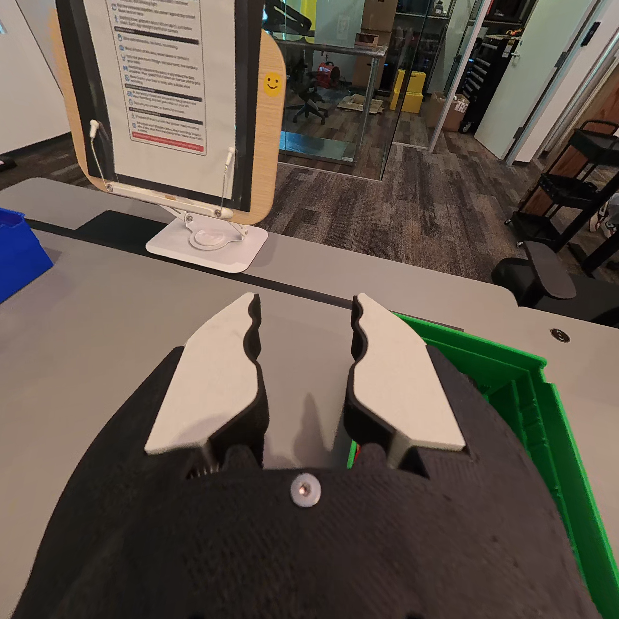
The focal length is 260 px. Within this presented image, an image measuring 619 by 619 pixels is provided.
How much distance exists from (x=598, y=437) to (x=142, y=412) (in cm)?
61.0

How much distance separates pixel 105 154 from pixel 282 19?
10.971ft

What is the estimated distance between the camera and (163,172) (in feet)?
1.339

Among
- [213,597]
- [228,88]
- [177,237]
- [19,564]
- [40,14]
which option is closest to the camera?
[213,597]

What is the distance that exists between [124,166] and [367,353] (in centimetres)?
51.5

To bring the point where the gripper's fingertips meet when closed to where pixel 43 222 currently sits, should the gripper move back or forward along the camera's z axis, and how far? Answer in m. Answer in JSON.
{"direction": "forward", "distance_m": 0.424}

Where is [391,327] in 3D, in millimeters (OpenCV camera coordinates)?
(32, 7, 101)

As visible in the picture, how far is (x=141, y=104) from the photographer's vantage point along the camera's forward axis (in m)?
0.372

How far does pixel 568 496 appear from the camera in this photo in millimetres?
245

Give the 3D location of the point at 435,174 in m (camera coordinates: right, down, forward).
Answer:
(1.360, -1.450, 2.798)

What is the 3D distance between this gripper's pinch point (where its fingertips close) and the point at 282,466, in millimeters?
273

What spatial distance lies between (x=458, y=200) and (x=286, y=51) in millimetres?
2944

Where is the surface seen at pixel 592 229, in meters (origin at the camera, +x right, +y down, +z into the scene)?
(2.414, -0.683, 2.214)

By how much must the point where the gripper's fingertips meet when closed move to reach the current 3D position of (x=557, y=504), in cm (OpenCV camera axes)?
(24.0, 19.5, 10.5)

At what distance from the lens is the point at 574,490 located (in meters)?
0.242

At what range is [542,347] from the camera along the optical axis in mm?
506

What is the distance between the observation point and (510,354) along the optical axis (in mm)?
329

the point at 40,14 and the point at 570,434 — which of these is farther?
the point at 40,14

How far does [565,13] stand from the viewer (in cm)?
255.2

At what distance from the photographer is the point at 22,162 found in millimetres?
2244

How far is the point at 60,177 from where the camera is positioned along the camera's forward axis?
2138 mm

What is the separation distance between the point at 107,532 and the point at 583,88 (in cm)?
490.1

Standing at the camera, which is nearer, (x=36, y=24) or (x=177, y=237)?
(x=177, y=237)

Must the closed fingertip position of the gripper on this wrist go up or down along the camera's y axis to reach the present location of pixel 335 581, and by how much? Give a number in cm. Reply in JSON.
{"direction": "down", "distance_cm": 4.8}

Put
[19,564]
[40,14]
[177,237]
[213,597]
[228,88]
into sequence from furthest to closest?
[40,14] → [177,237] → [228,88] → [19,564] → [213,597]

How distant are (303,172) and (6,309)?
259.8 centimetres

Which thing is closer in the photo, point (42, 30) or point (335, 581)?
point (335, 581)
